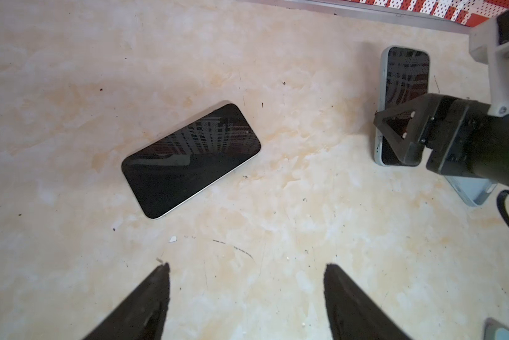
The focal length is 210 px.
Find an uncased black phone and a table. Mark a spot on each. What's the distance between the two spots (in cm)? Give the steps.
Uncased black phone: at (192, 160), depth: about 23.6 cm
Table: at (40, 69), depth: about 23.7 cm
Offset in the image plane: about 19.6 cm
Depth offset = 23.7 - 23.6 = 0.1 cm
Total distance = sqrt(offset in the image plane^2 + depth offset^2) = sqrt(19.6^2 + 0.1^2) = 19.6 cm
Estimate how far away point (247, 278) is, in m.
0.22
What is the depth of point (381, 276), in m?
0.25
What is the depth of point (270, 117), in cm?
27.9
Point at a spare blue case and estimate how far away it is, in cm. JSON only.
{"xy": [471, 189], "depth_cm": 31.5}
